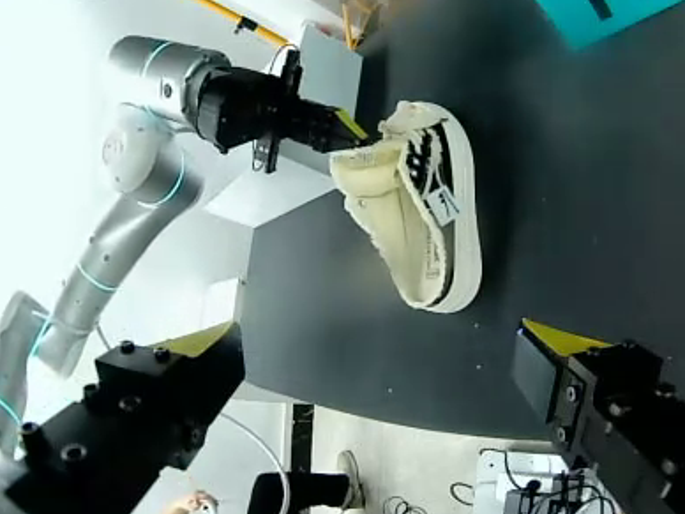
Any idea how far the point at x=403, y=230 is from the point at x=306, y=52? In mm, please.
approx. 406 mm
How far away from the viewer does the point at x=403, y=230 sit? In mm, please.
approx. 380 mm
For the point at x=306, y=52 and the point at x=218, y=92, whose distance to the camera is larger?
the point at x=306, y=52
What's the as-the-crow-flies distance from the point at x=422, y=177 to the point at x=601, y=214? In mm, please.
approx. 172 mm
